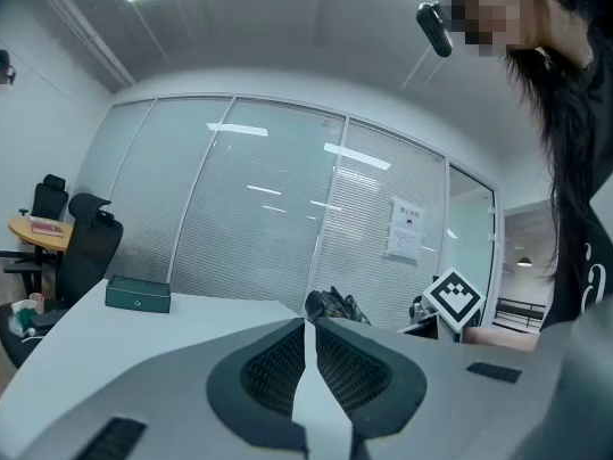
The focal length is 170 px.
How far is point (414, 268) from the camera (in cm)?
125.8
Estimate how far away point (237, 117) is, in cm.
129.0
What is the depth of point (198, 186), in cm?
121.3
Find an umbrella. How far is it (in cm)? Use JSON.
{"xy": [336, 304], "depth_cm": 22.8}
